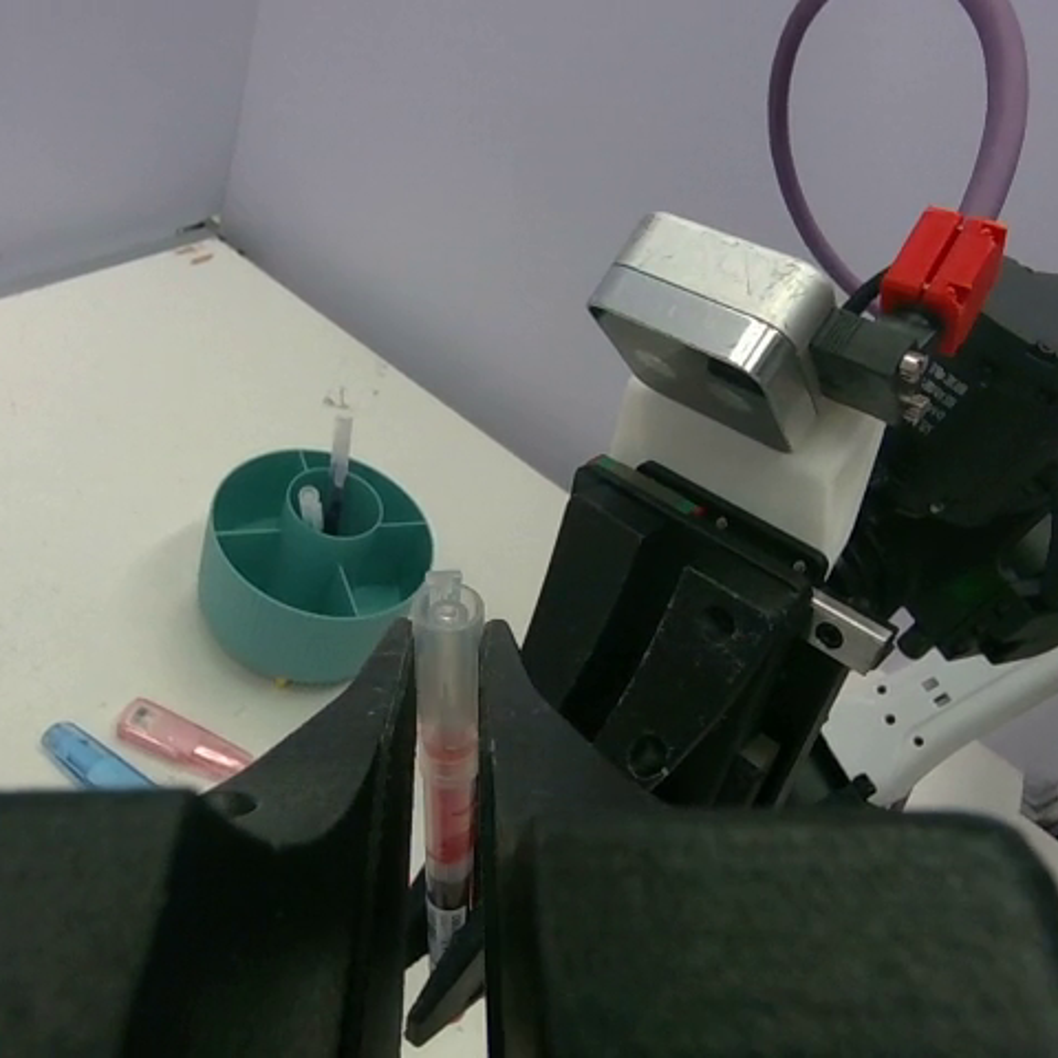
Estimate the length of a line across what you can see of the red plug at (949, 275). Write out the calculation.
Actual size ≈ 1.8 cm
Edges: (901, 247), (986, 298)
Size in the image = sqrt((986 - 901)^2 + (298 - 247)^2) = 99 px
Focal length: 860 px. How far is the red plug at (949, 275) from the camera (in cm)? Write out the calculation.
Depth = focal length * actual size / size in the image = 860 * 1.8 / 99 = 15.6 cm
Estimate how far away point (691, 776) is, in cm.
20.0
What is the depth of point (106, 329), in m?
0.760
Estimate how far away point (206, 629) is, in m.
0.590
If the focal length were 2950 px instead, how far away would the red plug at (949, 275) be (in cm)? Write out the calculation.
Depth = focal length * actual size / size in the image = 2950 * 1.8 / 99 = 53.6 cm
